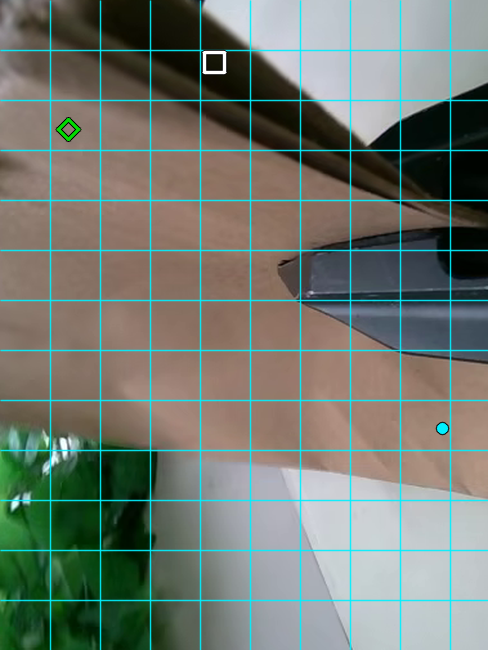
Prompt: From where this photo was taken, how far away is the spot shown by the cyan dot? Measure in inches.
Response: around 4.5 inches

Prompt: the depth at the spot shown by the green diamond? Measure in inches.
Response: around 2.6 inches

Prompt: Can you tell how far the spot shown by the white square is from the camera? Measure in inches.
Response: around 2.3 inches

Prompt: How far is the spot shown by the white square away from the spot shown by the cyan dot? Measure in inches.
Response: around 3.6 inches

